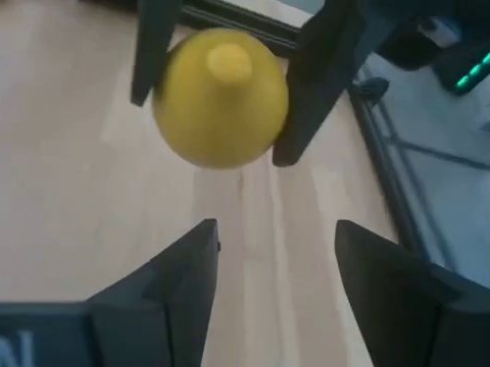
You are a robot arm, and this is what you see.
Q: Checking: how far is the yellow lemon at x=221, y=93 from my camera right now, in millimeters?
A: 77 millimeters or so.
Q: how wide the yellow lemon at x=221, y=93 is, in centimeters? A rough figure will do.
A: The yellow lemon at x=221, y=93: about 3 centimeters.
